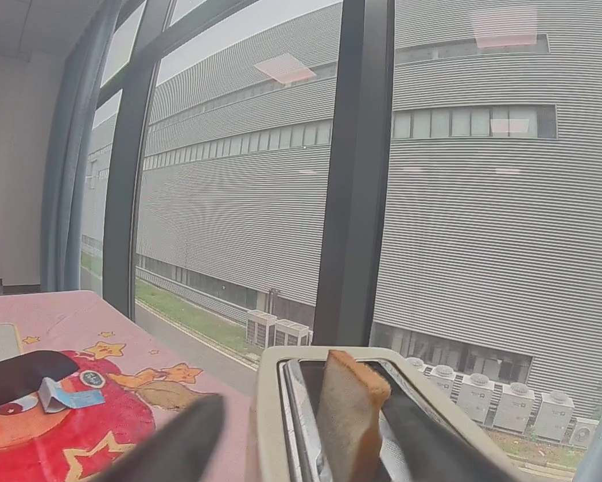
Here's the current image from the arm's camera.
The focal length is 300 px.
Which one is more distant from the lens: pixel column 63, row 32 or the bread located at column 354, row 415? pixel column 63, row 32
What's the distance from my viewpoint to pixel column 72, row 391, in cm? 34.0 cm
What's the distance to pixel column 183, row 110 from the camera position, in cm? 129.3 cm
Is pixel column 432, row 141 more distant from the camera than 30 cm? yes
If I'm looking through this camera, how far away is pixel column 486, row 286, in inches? 21.3 in
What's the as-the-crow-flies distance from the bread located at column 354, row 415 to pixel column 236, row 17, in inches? 57.3 in
